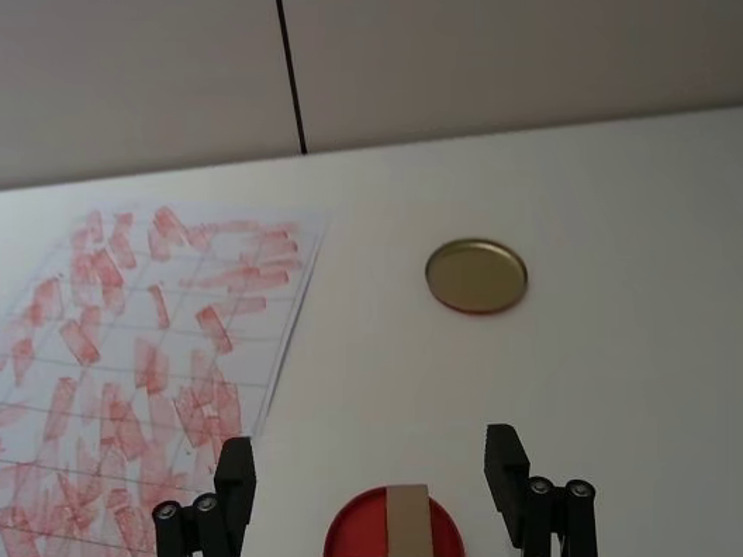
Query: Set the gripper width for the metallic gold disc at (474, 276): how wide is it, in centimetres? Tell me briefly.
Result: The metallic gold disc at (474, 276): about 6.4 cm.
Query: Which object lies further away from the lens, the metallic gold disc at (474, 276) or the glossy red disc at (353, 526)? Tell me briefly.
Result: Looks like the metallic gold disc.
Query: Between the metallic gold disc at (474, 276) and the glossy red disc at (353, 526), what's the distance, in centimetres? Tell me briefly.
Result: roughly 17.4 cm
